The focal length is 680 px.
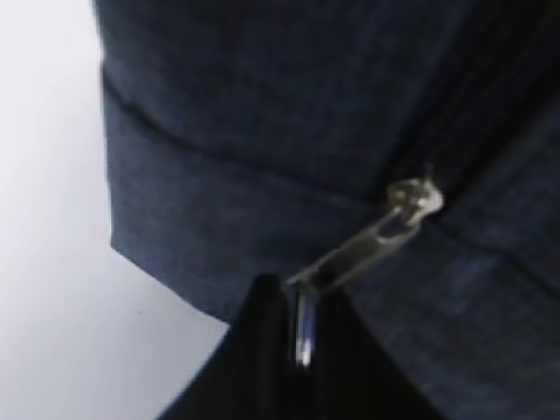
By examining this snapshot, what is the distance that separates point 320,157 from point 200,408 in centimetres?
3.3

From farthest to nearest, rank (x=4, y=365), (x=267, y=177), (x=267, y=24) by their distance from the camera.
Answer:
(x=4, y=365), (x=267, y=177), (x=267, y=24)

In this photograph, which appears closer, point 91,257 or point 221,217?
point 221,217

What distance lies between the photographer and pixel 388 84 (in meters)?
0.071

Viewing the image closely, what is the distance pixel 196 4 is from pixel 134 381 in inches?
4.95

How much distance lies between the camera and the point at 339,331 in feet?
0.314

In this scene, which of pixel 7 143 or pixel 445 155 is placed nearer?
pixel 445 155

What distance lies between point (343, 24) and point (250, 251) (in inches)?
2.28

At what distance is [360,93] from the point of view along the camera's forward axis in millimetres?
73

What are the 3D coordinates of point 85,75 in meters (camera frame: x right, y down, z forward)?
(-0.061, -0.042, 0.214)

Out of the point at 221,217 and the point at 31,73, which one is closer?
the point at 221,217

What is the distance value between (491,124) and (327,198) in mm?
29

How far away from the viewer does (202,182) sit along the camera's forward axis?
0.102 metres

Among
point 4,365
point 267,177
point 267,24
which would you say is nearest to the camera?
point 267,24

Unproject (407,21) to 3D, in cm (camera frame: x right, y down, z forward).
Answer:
(1.2, -1.8, 6.3)

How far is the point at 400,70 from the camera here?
68 mm

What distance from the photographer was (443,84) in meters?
0.070

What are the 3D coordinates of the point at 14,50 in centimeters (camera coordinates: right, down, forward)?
(-8.4, -5.1, 21.8)

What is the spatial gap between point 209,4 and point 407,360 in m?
0.079

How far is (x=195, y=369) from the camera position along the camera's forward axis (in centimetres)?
17.5

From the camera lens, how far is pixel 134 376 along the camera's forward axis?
0.174 m

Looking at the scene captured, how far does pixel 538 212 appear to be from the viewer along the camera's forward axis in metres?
0.077

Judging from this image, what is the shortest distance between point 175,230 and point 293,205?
0.030 meters
